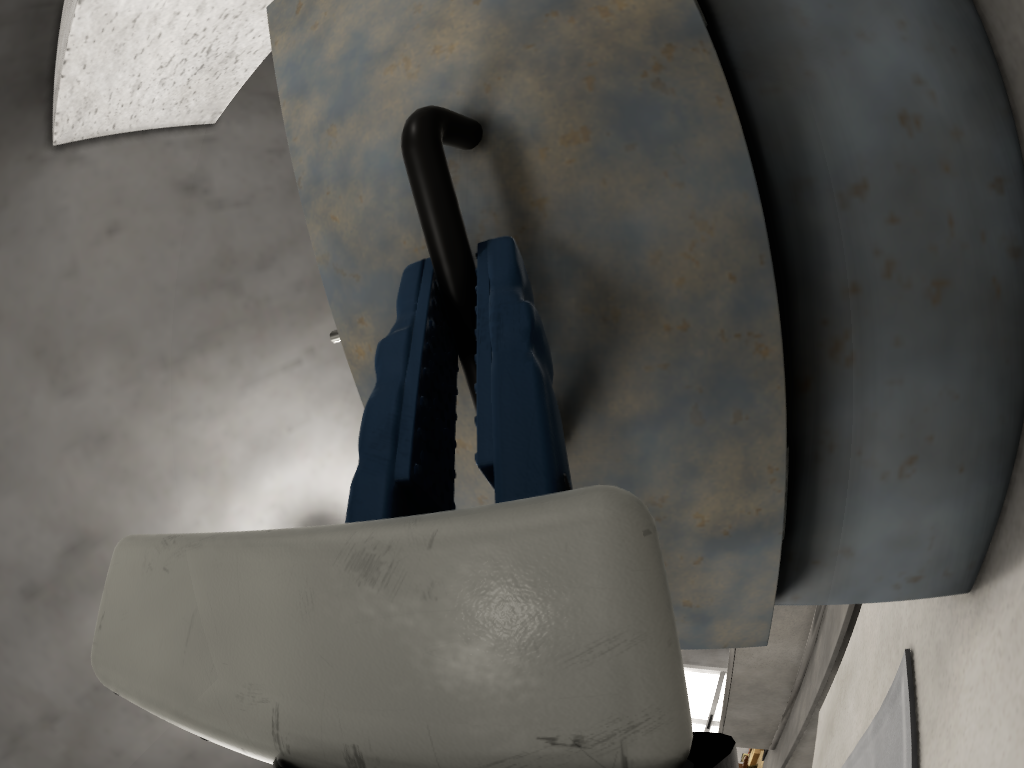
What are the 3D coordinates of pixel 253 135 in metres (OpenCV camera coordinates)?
(-1.165, -1.120, 1.494)

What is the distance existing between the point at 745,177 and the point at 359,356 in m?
0.170

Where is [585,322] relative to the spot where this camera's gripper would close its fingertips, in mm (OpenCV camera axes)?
(33, 14, 14)

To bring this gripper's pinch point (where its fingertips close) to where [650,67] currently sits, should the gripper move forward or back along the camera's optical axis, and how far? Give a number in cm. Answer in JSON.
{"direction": "back", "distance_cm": 2.5}

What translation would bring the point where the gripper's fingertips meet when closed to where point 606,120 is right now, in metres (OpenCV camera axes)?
(0.038, -0.049, -0.013)

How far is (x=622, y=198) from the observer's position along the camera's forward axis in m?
0.127

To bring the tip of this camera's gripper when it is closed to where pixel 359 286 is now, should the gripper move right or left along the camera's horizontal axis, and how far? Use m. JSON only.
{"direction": "left", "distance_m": 0.058}

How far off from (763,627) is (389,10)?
1.051 feet

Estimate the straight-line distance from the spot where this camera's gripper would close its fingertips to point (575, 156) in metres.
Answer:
0.048

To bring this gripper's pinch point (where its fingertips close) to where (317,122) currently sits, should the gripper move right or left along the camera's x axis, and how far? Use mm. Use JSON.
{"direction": "left", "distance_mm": 78}

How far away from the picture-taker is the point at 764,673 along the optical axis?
0.736 m

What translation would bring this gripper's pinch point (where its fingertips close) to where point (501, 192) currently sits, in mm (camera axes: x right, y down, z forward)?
(4, -31, 8)

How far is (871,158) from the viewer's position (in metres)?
0.102

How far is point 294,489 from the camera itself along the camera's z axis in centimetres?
165.4

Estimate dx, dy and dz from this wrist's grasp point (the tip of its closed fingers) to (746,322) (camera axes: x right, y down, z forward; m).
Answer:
(0.084, 0.015, -0.007)

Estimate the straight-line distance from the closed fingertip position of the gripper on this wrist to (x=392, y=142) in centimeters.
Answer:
7.2

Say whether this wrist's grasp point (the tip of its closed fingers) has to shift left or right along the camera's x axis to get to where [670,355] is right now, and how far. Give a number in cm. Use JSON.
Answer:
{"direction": "right", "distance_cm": 6.1}

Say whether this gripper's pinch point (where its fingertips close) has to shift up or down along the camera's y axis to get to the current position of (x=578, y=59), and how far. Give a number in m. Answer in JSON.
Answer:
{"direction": "up", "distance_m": 0.071}

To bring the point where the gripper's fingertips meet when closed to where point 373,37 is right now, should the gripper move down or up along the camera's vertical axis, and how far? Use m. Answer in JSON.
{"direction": "up", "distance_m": 0.107}
